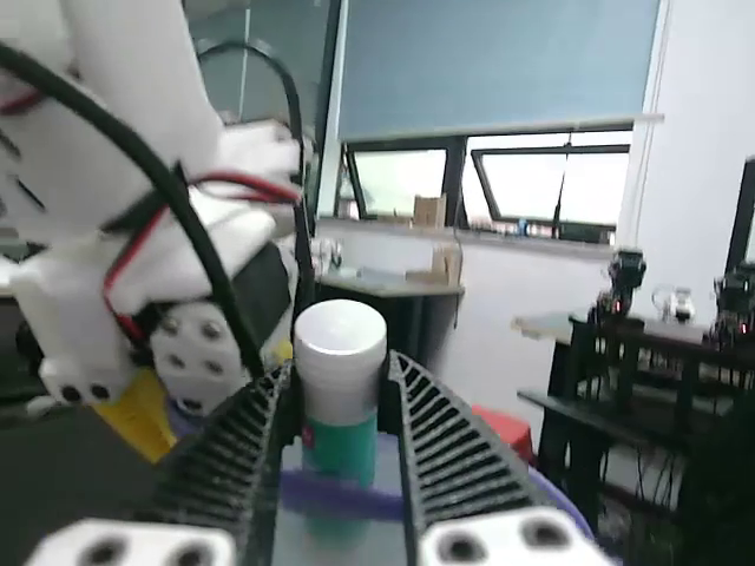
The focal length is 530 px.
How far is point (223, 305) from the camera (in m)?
0.14
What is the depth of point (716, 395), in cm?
107.8
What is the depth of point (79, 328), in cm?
14.7
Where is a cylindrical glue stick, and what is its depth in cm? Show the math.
Location: (339, 335)
Edges: (330, 475), (343, 300)
Span in the image = √((343 - 330)² + (475 - 300)²) = 175 px
Actual span ≈ 4.4 cm
Distance = focal length × actual span / span in the image = 530 × 4.4 / 175 = 13.3 cm
